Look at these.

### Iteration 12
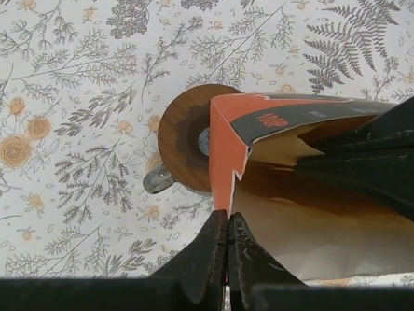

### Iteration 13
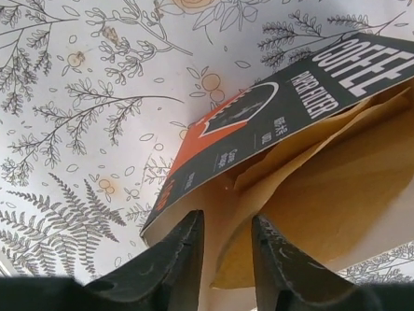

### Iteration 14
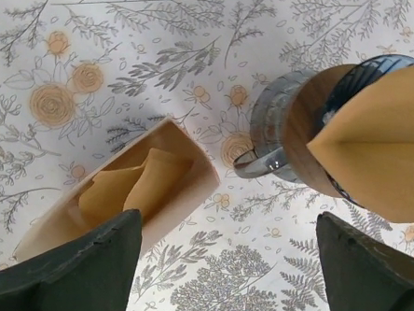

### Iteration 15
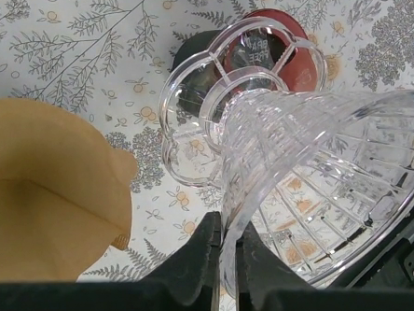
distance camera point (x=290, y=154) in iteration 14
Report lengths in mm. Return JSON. {"value_mm": 265}
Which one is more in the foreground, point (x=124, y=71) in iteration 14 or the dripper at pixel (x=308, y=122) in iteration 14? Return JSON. {"value": "dripper at pixel (x=308, y=122) in iteration 14"}
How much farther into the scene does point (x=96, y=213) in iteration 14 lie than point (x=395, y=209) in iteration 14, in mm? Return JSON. {"value_mm": 150}
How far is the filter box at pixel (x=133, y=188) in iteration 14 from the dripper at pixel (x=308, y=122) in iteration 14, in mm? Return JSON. {"value_mm": 131}
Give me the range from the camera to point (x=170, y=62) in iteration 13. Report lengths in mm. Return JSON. {"value_mm": 246}
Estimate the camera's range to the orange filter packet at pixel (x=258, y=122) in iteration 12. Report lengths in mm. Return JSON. {"value_mm": 147}
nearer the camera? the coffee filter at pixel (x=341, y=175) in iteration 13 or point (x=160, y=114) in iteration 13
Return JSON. {"value": "coffee filter at pixel (x=341, y=175) in iteration 13"}
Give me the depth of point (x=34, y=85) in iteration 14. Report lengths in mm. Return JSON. {"value_mm": 344}
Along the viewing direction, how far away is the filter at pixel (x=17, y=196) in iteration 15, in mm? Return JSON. {"value_mm": 242}
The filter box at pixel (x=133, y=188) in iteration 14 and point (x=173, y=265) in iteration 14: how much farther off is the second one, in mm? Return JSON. {"value_mm": 118}
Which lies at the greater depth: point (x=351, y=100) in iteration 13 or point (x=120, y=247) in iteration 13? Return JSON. {"value": "point (x=120, y=247) in iteration 13"}
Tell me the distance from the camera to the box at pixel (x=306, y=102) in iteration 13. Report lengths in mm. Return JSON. {"value_mm": 139}
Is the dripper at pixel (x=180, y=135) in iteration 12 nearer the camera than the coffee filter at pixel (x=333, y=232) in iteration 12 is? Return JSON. {"value": false}
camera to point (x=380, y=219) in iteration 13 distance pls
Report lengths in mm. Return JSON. {"value_mm": 141}
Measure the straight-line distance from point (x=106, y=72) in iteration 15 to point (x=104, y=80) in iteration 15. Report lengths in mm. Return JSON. {"value_mm": 9}
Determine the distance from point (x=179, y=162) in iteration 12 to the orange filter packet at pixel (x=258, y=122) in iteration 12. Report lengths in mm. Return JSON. {"value_mm": 191}
